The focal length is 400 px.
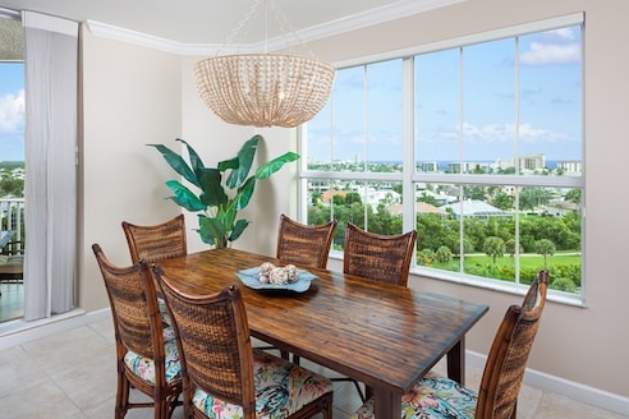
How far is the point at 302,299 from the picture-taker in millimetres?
2049

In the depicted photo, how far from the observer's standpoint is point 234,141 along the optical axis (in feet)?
14.4

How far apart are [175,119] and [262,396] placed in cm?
347

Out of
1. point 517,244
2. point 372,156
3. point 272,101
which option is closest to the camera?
point 272,101

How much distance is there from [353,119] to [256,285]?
6.93ft

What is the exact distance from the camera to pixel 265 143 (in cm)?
424

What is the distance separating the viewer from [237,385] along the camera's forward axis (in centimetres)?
147

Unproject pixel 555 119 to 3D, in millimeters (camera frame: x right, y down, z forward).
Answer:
(1592, -596, 2700)

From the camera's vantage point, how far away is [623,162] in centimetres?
239

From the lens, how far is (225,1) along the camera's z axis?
313 centimetres

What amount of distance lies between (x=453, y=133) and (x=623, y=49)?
3.57 ft

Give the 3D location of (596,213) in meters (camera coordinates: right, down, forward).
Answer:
(1.71, 0.03, 2.48)

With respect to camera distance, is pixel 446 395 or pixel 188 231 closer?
pixel 446 395

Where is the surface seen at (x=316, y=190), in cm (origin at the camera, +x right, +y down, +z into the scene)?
(1, -19, 404)

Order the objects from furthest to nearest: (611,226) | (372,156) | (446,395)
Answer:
(372,156)
(611,226)
(446,395)

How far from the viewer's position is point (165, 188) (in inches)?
168

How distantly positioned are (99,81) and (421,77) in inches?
115

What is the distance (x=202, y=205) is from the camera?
12.7 feet

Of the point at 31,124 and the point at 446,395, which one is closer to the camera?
the point at 446,395

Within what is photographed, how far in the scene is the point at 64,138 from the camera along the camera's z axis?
11.3 feet

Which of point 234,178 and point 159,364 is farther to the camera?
point 234,178

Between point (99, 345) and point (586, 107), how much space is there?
392 centimetres

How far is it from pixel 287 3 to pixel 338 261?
2.24 metres
